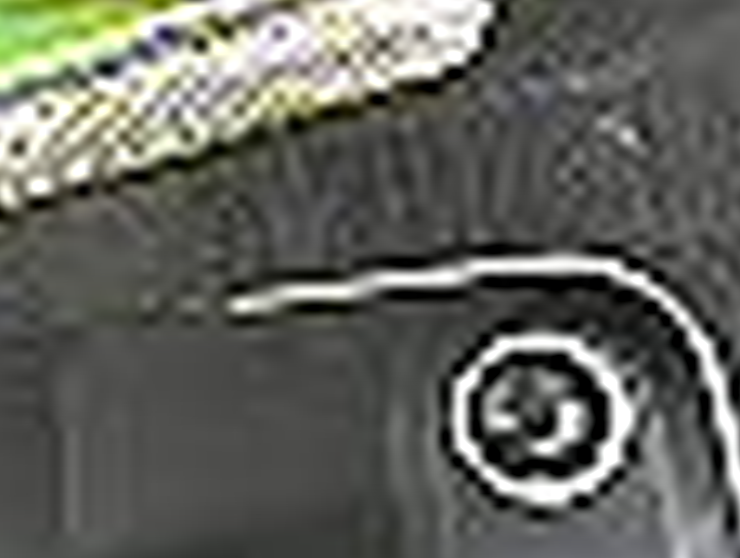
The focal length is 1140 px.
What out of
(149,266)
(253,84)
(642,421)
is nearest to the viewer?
(642,421)

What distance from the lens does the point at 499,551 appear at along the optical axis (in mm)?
369

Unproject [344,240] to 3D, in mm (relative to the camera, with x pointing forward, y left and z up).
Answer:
(674, 17, 23)

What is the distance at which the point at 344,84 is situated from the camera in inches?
25.04

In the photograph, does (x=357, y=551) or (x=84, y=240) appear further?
(x=84, y=240)

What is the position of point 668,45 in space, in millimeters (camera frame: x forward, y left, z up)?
(648, -155, 124)

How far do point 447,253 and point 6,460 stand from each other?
0.297m

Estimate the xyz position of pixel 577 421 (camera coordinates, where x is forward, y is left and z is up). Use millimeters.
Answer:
(366, -62, -44)

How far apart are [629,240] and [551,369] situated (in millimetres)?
290

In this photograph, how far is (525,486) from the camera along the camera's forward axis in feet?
1.199

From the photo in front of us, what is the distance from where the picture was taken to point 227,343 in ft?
1.325

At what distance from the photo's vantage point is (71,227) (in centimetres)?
70.7

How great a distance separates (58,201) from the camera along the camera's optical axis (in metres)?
0.711

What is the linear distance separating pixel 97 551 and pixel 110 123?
281 millimetres

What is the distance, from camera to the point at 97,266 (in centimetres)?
70.2

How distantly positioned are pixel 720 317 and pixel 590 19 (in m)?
0.176

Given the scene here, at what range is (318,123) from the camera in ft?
2.241

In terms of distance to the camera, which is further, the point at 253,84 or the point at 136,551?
the point at 253,84

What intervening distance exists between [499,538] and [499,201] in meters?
0.317

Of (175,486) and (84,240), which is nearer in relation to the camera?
(175,486)

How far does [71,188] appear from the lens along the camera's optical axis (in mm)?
706

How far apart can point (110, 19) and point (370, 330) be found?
12.24 inches

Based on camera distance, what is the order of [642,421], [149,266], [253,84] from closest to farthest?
[642,421] < [253,84] < [149,266]
